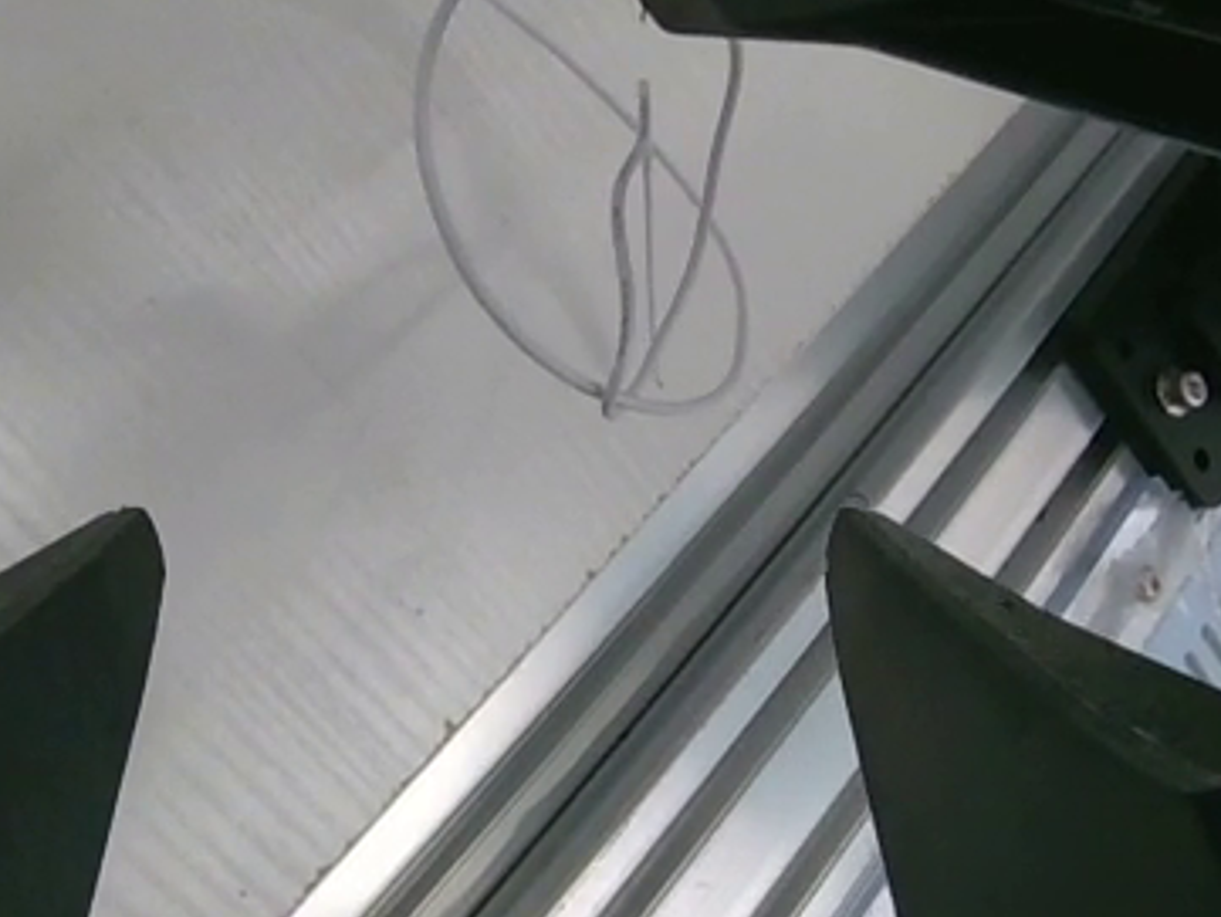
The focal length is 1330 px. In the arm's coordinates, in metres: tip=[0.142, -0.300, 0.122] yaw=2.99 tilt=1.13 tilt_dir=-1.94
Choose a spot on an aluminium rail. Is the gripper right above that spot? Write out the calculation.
Aluminium rail: at (766, 573)
Where the gripper would land: (242, 583)
Gap right in the image ≈ 0.123 m
Gap up in the image ≈ 0.006 m
Image right, in the arm's axes = (cos(yaw), sin(yaw)) = (cos(2.99), sin(2.99)) = (-0.989, 0.151)
Image up, in the arm's axes = (-sin(yaw), cos(yaw)) = (-0.151, -0.989)
Move = gap right · image right + gap up · image up = 0.123 · (-0.989, 0.151) + 0.006 · (-0.151, -0.989) = (-0.123, 0.013) m
Target = tip + move = (0.142, -0.300) + (-0.123, 0.013) = (0.019, -0.287) m
Length of the move = √((-0.123)² + 0.013²) = 0.124 m
Lined up (within 0.02 m)? 0.124 ≥ 0.02, so no
